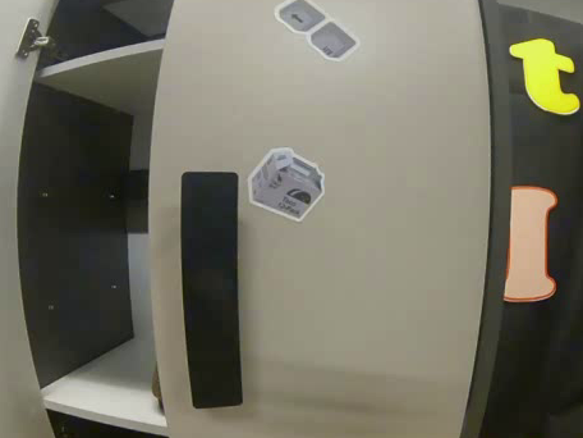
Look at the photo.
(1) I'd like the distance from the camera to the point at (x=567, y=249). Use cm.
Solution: 85.3 cm, roughly.
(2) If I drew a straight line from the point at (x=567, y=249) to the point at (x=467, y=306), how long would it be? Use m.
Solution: Best guess: 0.793 m.
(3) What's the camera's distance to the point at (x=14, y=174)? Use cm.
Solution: I'd estimate 38.9 cm.
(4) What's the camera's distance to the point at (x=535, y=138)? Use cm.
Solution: It's roughly 87.2 cm from the lens.
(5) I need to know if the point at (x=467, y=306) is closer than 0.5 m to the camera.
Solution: yes
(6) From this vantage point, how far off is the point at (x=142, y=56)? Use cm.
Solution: Its depth is about 41.0 cm.
